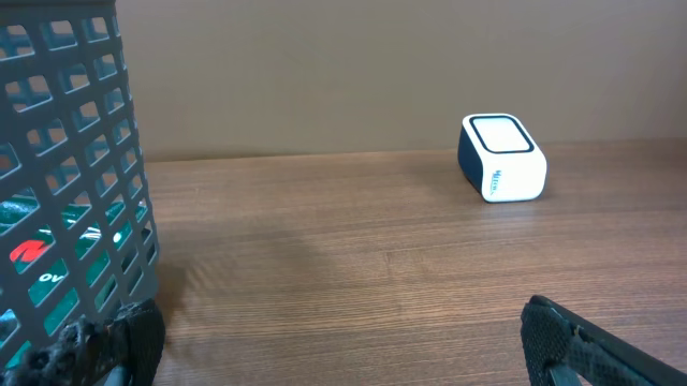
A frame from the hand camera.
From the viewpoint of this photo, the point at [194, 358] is 27.8 centimeters away.
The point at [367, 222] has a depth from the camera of 44.1 centimeters.
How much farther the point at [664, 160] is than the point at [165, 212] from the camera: 11.2 centimeters.
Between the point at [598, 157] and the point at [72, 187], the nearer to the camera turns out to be the point at [72, 187].
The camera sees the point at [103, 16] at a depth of 20.9 centimeters.
